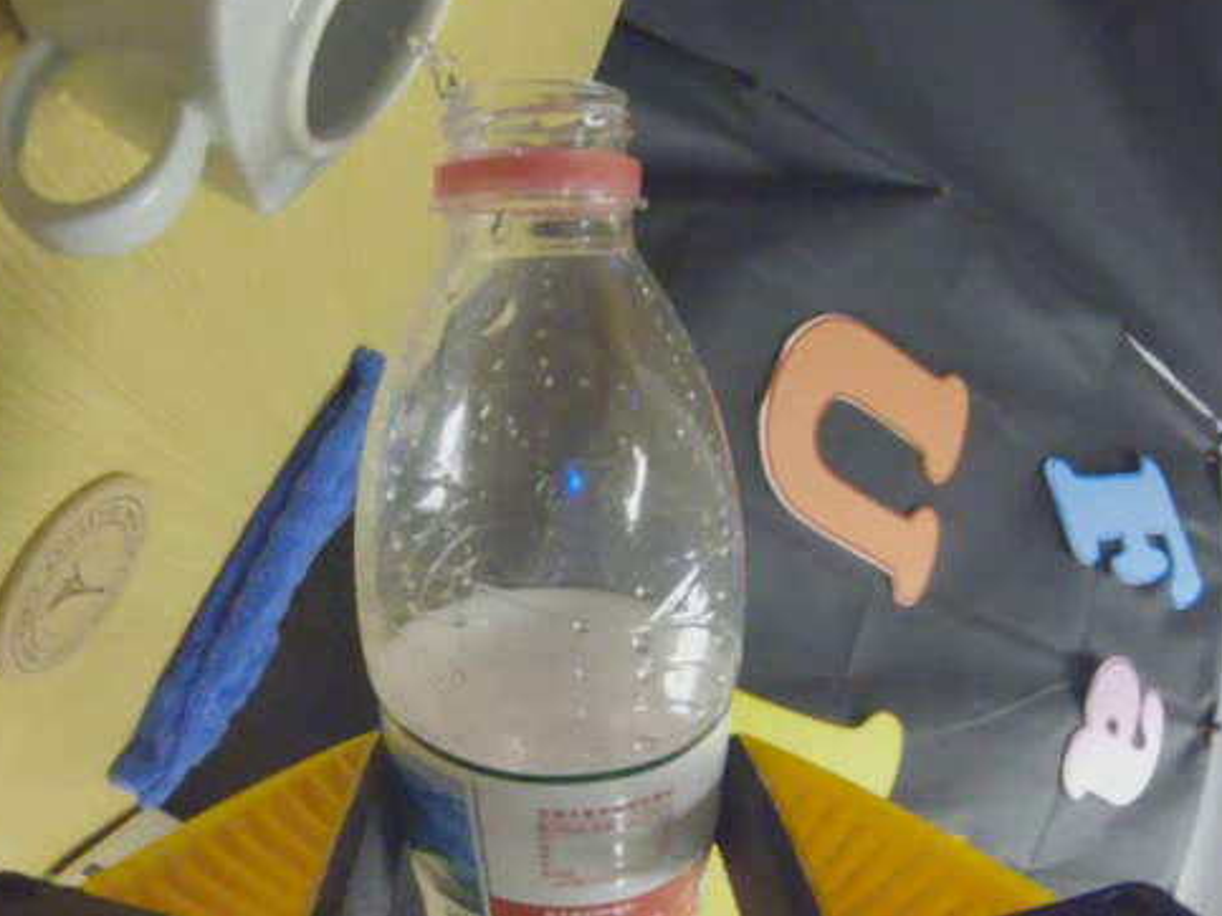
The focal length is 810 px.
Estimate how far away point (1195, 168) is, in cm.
90.5
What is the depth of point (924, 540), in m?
0.88
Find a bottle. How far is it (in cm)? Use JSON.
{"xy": [552, 575], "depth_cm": 10.5}
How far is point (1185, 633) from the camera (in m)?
1.05
